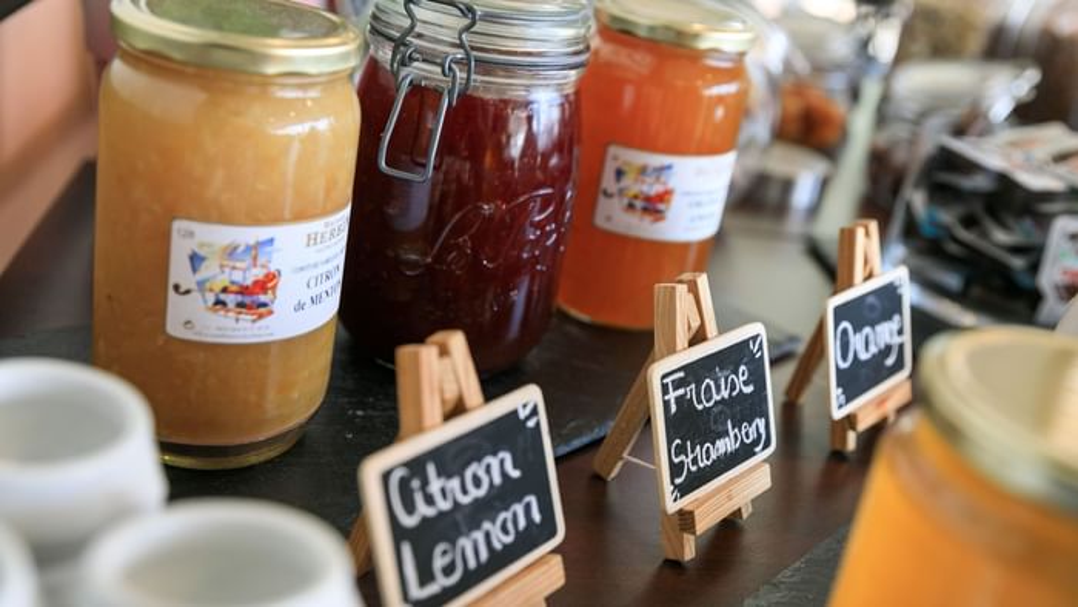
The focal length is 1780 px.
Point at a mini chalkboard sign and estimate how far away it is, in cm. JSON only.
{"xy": [698, 416], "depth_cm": 70.2}
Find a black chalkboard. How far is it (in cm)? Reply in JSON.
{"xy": [710, 413], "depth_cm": 70.9}
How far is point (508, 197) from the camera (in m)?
0.766
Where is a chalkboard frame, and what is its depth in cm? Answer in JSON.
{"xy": [661, 418], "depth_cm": 68.3}
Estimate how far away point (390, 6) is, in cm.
74.3
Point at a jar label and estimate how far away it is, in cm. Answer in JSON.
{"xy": [254, 279], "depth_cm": 64.8}
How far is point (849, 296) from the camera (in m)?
0.794
